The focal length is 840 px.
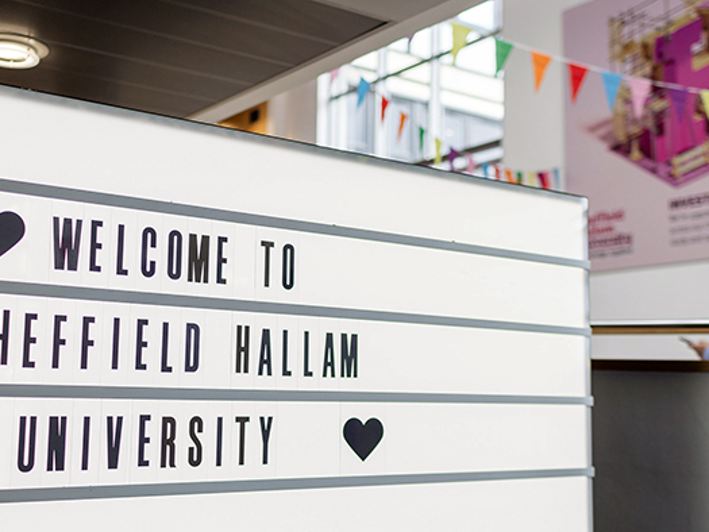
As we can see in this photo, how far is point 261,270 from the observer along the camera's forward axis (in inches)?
56.0

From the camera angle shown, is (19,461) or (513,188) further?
(513,188)

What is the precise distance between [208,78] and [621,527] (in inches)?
75.7

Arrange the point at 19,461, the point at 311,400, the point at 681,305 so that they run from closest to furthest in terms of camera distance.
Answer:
1. the point at 19,461
2. the point at 311,400
3. the point at 681,305

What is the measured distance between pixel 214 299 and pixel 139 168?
237 millimetres

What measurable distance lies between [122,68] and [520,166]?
503 cm

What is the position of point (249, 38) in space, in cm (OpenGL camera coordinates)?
(-28, 60, -225)

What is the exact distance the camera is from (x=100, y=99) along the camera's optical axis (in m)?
2.79

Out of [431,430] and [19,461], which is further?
[431,430]

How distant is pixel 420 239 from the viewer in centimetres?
160

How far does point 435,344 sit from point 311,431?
298mm

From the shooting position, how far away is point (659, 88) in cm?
600

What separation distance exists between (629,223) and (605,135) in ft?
2.34

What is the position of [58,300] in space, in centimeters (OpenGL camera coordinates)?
(-43, -5, -126)

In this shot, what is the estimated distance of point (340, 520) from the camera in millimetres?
1453

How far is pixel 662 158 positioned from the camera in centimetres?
600

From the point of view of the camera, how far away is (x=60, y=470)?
4.06 feet

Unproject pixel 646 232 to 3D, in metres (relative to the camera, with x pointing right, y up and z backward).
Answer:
(2.14, 0.24, -6.10)

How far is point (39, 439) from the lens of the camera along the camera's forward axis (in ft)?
4.03

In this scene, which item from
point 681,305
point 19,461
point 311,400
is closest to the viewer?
point 19,461

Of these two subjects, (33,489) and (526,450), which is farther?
(526,450)

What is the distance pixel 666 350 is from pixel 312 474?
16.1 feet

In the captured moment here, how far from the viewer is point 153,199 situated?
1.35 m
